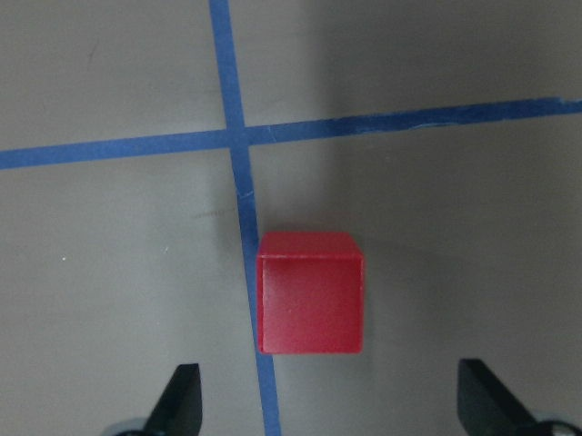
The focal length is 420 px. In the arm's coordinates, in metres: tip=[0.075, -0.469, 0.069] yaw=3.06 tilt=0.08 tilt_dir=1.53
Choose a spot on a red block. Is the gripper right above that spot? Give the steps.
Red block: at (309, 292)
Where the gripper would land: (322, 343)
Error right in the image: about -0.005 m
Error up in the image: about 0.023 m
Image right, in the arm's axes = (cos(yaw), sin(yaw)) = (cos(3.06), sin(3.06)) = (-0.997, 0.082)
Image up, in the arm's axes = (-sin(yaw), cos(yaw)) = (-0.082, -0.997)
Move = error right * image right + error up * image up = -0.005 * (-0.997, 0.082) + 0.023 * (-0.082, -0.997) = (0.003, -0.023) m
New position = tip + move = (0.075, -0.469) + (0.003, -0.023) = (0.078, -0.492) m
Length of the move = sqrt(0.003^2 + (-0.023)^2) = 0.023 m
Lined up (within 0.02 m)? 0.023 >= 0.02, so no
